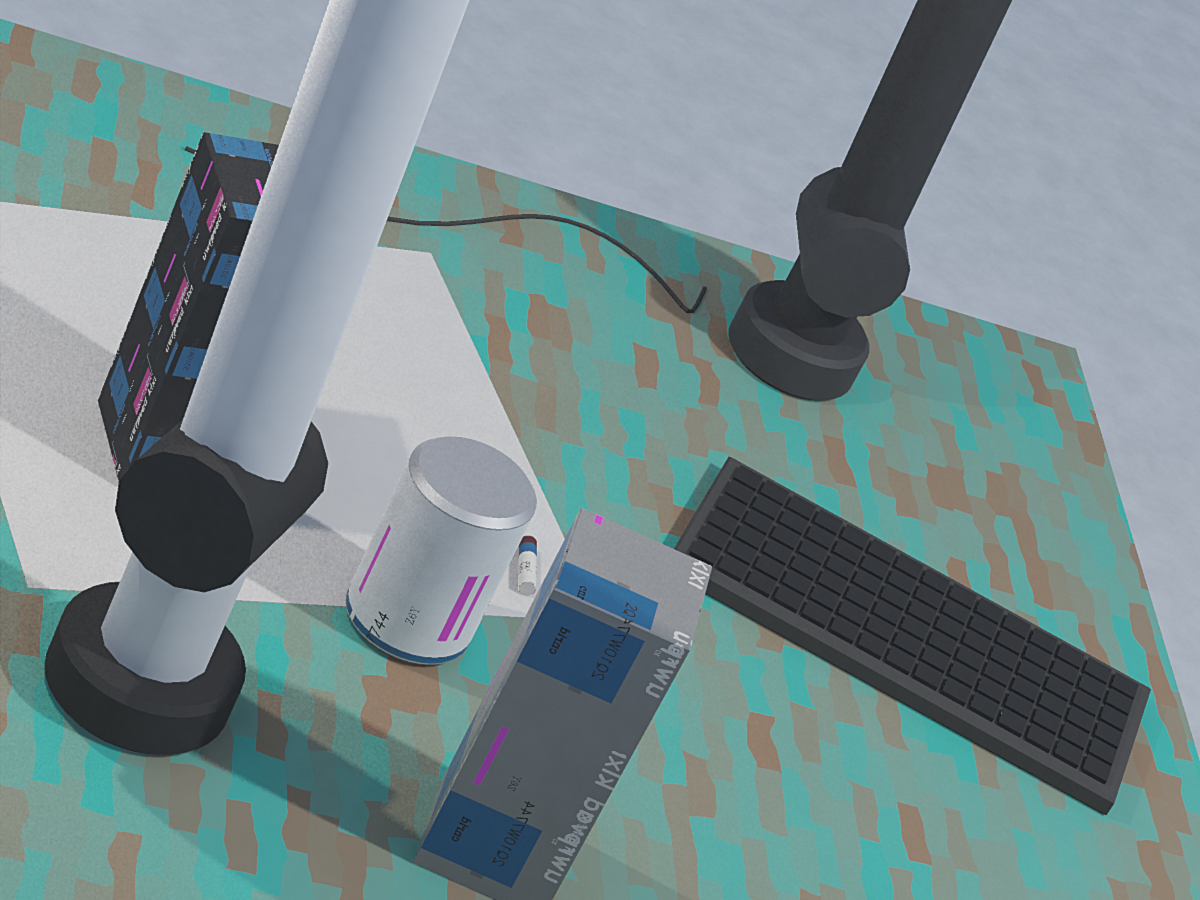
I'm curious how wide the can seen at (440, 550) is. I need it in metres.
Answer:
0.07
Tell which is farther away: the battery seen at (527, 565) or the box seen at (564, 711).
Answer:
battery
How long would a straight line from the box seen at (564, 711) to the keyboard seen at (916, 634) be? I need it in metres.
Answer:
0.43
